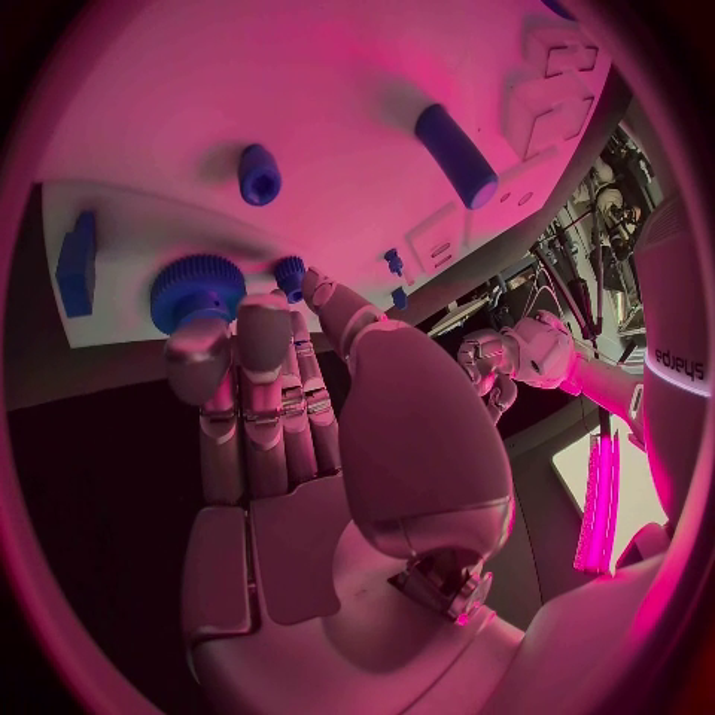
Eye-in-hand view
Operator: How far off is the surface at (337, 248) from whoever took this picture? Report lengths in centimetres.
Robot: roughly 14.1 cm
Operator: Need depth of the surface at (417, 152) from the camera. Report lengths in centimetres.
Robot: roughly 8.6 cm
Operator: Which one is more in the foreground, the surface at (309, 164) or the surface at (398, 170)?
Robot: the surface at (309, 164)
